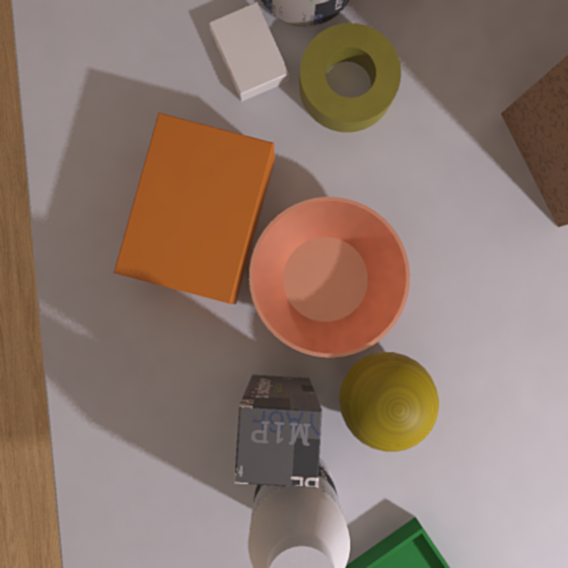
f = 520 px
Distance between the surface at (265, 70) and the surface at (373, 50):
7 centimetres
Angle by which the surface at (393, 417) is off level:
10 degrees
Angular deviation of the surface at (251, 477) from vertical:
89 degrees
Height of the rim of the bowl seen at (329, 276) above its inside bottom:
3 centimetres
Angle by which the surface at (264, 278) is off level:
59 degrees
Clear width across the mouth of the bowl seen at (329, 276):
9 centimetres
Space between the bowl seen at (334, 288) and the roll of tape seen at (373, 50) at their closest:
5 centimetres
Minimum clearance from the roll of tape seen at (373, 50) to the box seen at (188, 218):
4 centimetres
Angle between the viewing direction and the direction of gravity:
2 degrees
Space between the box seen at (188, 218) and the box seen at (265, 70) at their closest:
3 centimetres
